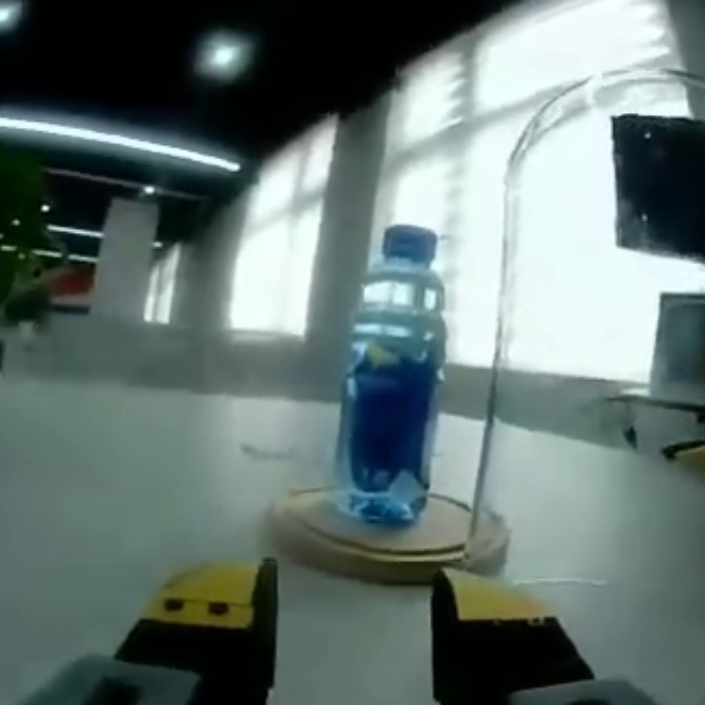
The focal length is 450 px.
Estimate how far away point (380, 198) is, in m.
2.63
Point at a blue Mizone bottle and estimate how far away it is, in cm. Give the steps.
Pixel: (391, 399)
Edges: (348, 369), (439, 380)
Apparent size = sqrt((439 - 348)^2 + (380 - 369)^2) = 92 px
True size: about 6.3 cm
Distance from the camera = focal length * true size / apparent size = 450 * 6.3 / 92 = 30.8 cm
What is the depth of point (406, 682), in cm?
15.5
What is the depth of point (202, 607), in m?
0.08
